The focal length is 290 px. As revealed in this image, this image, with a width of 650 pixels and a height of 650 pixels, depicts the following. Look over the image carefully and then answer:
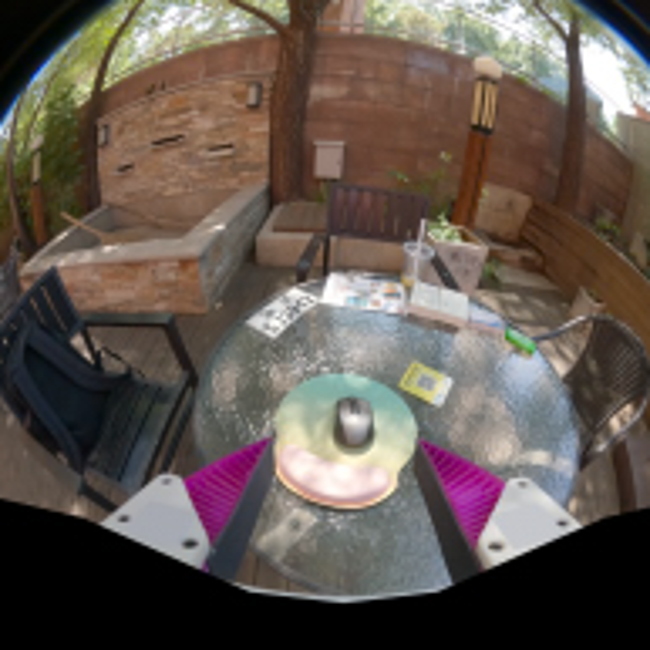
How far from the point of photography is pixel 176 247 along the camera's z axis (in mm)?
1648

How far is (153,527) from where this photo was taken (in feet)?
0.207

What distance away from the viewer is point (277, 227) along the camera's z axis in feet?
7.993

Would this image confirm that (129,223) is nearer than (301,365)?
No

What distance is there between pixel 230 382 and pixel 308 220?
231.0 cm

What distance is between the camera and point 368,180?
3.186 meters

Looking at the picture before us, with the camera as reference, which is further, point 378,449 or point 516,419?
point 516,419

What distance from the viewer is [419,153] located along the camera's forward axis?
114.88 inches

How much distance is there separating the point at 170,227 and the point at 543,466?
385.0 cm

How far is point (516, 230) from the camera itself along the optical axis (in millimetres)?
3156

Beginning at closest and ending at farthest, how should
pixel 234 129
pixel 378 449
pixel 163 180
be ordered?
pixel 378 449 → pixel 234 129 → pixel 163 180

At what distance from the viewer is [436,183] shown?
2988 mm

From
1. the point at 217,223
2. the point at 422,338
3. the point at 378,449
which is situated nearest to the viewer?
the point at 378,449

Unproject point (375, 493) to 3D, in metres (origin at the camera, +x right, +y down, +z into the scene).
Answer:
(0.065, 0.227, 0.347)

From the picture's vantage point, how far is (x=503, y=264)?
2835mm

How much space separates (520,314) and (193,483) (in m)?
2.595

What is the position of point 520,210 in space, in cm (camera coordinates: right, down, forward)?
(249.3, -152.5, 298.2)

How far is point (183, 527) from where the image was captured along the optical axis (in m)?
0.068

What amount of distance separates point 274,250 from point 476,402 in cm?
214.0

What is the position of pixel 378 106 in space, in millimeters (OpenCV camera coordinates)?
(554, -2481, 2589)

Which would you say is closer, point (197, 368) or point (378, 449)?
point (378, 449)

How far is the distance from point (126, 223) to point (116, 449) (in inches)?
151.42

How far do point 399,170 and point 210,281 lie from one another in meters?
2.555
